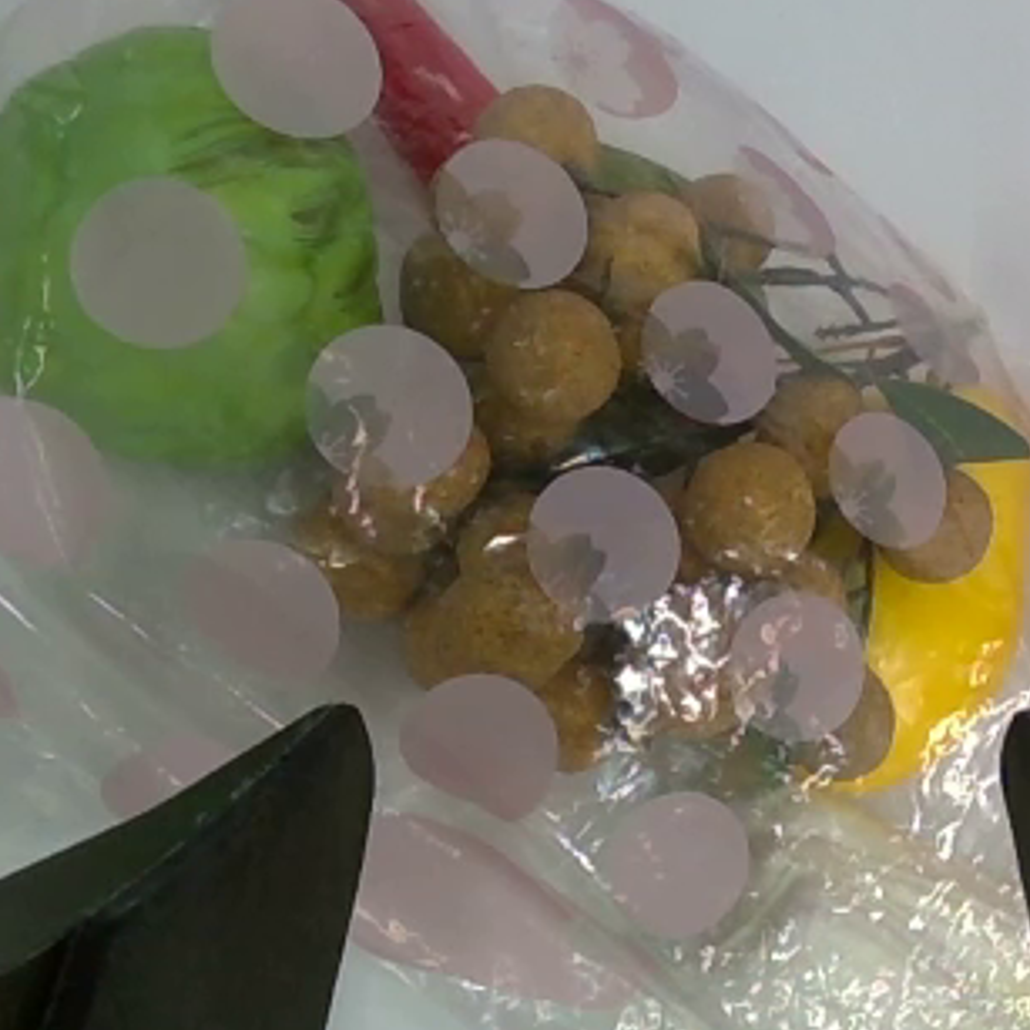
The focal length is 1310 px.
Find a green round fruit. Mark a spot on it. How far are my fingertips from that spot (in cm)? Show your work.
Where the fingertips would meet: at (696, 752), depth ≈ 14.9 cm
Green round fruit: at (65, 343), depth ≈ 20.1 cm
Forward = object depth - fingertip depth = 20.1 - 14.9 = 5.2 cm
Right of the fingertips ≈ -9.8 cm
Down from the fingertips ≈ -5.6 cm
Total distance = √(forward² + right² + down²) = √(5.2² + (-9.8)² + (-5.6)²) = 12.4 cm
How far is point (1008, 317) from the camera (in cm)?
40.6
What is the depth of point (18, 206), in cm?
20.3
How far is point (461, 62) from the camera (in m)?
0.223
